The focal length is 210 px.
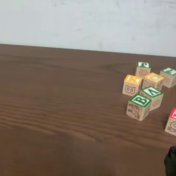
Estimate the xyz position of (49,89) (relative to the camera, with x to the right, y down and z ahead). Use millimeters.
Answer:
(-82, 3, 436)

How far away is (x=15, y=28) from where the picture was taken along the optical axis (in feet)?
2.03

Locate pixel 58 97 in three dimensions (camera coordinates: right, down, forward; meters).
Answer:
(-0.061, 0.018, 0.415)

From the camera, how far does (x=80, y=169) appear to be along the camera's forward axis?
279mm

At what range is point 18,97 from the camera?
408 mm

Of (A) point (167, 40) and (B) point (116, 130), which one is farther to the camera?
(A) point (167, 40)

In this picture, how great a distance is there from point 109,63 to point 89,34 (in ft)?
0.38

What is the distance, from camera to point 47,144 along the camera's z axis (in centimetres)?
31.1

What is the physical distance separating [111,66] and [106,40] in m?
0.11

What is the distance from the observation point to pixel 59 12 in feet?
1.90

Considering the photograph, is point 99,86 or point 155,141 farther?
point 99,86

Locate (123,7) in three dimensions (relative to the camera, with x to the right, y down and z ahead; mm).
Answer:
(90, -211, 554)

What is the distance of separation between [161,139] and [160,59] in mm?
302

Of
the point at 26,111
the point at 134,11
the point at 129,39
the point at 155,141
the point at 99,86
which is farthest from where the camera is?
the point at 129,39

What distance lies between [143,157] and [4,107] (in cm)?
25.3

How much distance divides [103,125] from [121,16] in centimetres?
33.8

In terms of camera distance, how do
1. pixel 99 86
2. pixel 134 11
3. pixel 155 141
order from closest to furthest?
pixel 155 141 < pixel 99 86 < pixel 134 11

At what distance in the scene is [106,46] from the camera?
0.62 metres

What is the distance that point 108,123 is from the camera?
0.36 metres

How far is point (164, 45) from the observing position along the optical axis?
59.7cm

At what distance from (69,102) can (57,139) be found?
99 mm

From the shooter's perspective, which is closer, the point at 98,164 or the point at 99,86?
the point at 98,164

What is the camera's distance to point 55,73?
494 mm
